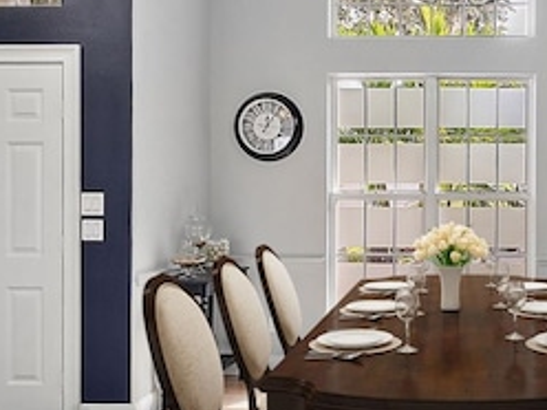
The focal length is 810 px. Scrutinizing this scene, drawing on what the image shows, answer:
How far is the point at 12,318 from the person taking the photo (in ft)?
15.3

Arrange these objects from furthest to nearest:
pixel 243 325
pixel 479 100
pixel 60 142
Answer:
pixel 479 100, pixel 60 142, pixel 243 325

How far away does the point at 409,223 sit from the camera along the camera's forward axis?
5587mm

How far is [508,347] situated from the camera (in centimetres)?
246

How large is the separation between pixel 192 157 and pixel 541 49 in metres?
2.42

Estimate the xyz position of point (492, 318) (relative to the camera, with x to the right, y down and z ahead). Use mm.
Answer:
(826, 433, 2977)

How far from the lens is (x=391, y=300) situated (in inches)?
133

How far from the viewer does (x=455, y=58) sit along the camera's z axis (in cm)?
538

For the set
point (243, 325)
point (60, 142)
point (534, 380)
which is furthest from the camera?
point (60, 142)

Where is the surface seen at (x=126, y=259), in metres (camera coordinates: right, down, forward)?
(-0.74, 0.28, 4.50)

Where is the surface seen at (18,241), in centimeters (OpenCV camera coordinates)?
(-130, 19, 465)

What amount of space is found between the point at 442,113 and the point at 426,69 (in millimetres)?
322

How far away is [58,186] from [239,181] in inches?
56.4

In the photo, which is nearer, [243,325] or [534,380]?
[534,380]

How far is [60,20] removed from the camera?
457 cm

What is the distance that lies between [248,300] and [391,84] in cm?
281

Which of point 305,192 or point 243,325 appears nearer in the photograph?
point 243,325

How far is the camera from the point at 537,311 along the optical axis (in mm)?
2975

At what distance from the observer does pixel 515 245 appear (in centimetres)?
541

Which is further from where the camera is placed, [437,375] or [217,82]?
[217,82]

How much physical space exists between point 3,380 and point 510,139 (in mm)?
3386

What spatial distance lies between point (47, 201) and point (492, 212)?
2793 millimetres

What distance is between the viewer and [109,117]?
4.50m
